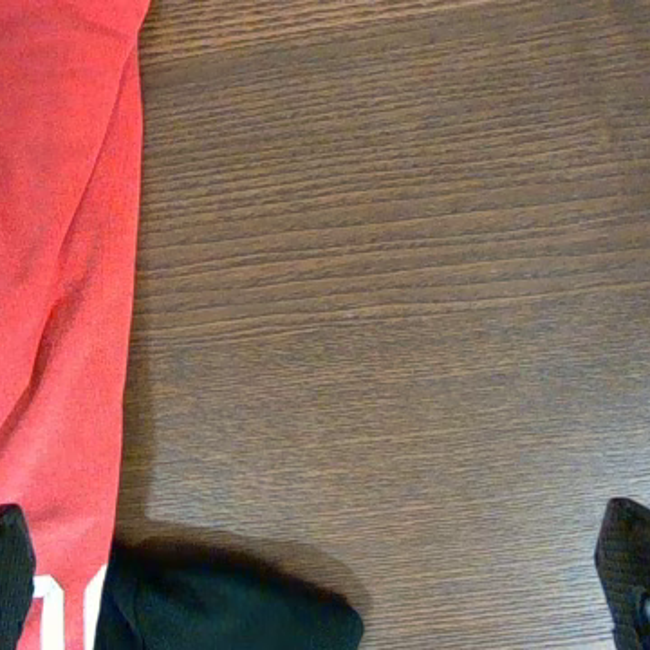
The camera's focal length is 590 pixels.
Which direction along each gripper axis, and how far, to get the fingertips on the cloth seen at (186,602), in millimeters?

left: 50 / down: 122 / forward: 84

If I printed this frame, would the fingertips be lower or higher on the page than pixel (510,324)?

lower

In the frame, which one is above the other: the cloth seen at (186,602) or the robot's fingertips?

the robot's fingertips

